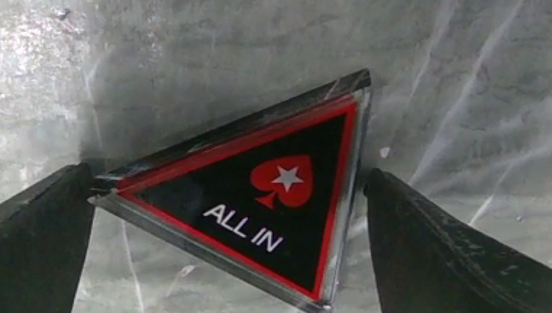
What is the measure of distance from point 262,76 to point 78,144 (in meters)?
0.047

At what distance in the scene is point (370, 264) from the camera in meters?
0.168

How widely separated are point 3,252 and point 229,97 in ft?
0.200

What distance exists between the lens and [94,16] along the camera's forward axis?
129 millimetres

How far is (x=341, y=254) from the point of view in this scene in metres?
0.163

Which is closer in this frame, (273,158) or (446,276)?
(446,276)

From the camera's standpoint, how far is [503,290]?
0.081m

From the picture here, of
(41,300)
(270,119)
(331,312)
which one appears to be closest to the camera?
(41,300)

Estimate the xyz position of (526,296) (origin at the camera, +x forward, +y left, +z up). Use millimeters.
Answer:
(78, -30, -17)

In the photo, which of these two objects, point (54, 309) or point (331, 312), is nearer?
point (54, 309)

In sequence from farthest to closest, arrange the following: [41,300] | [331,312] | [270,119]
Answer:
[331,312]
[270,119]
[41,300]

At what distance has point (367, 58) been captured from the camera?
135 millimetres

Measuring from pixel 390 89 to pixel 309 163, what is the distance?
0.025 metres

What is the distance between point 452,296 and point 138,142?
8.5 cm

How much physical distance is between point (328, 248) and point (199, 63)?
0.187 ft

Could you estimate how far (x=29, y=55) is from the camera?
0.440ft

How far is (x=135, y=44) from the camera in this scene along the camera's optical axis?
0.435ft

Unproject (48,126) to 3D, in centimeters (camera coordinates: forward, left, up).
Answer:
(14.4, 5.3, 0.7)

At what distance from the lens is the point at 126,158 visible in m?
0.149

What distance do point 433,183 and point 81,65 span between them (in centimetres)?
8.7

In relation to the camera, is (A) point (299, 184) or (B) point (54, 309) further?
(A) point (299, 184)

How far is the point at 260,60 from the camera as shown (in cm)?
13.5

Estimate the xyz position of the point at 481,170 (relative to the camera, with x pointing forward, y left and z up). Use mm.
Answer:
(151, -49, -3)
